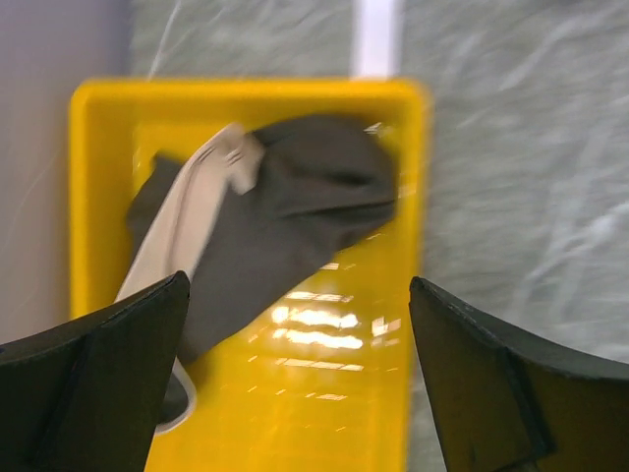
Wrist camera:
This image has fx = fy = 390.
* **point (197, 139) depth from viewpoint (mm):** 323
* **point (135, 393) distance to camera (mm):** 107
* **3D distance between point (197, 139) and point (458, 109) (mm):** 214
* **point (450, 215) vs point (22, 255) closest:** point (22, 255)
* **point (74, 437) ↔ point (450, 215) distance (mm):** 286
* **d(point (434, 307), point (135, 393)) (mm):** 91
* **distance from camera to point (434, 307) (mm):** 119
